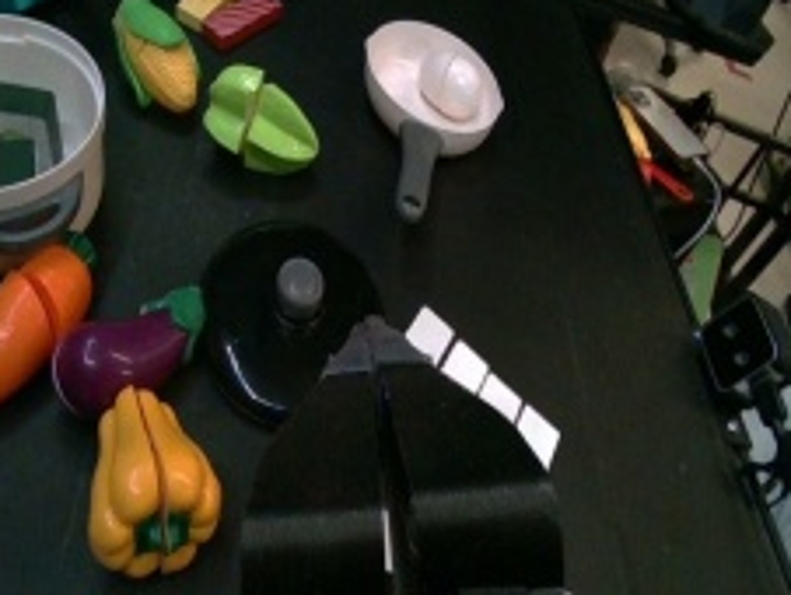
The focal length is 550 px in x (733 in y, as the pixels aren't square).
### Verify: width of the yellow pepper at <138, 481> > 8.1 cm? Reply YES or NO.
NO

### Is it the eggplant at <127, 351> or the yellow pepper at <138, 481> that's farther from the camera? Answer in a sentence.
Out of the eggplant at <127, 351> and the yellow pepper at <138, 481>, the one further from the camera is the eggplant.

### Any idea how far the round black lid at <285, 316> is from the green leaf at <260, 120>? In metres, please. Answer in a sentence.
The segment joining the round black lid at <285, 316> and the green leaf at <260, 120> has a length of 0.117 m.

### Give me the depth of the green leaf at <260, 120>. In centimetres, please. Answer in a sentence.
The depth of the green leaf at <260, 120> is 36.4 cm.

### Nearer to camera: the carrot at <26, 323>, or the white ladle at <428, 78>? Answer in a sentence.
Looking at the carrot at <26, 323> and the white ladle at <428, 78>, the camera sits closer to the carrot.

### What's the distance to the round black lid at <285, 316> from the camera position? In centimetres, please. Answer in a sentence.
The depth of the round black lid at <285, 316> is 29.9 cm.

